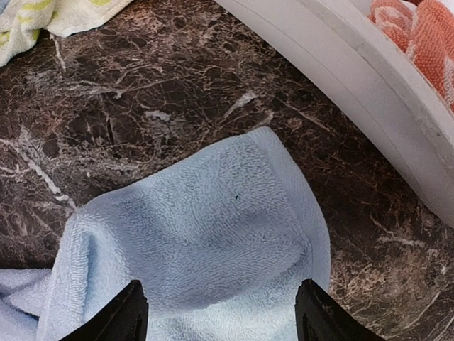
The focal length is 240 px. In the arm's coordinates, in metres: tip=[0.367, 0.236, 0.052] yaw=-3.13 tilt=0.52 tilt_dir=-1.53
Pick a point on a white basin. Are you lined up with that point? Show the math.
White basin: pixel (327, 37)
Where the gripper would land: (222, 277)
Gap right in the picture ~ 0.038 m
Gap up in the picture ~ 0.096 m
Picture right, in the arm's axes = (cos(yaw), sin(yaw)) = (cos(-3.13), sin(-3.13)) = (-1.000, -0.012)
Picture up, in the arm's axes = (-sin(yaw), cos(yaw)) = (0.012, -1.000)
Move = gap right * picture right + gap up * picture up = 0.038 * (-1.000, -0.012) + 0.096 * (0.012, -1.000) = (-0.037, -0.096) m
Target = tip + move = (0.367, 0.236) + (-0.037, -0.096) = (0.330, 0.140) m
Length of the move = sqrt((-0.037)**2 + (-0.096)**2) = 0.103 m
Lined up (within 0.02 m)? 0.103 >= 0.02, so no
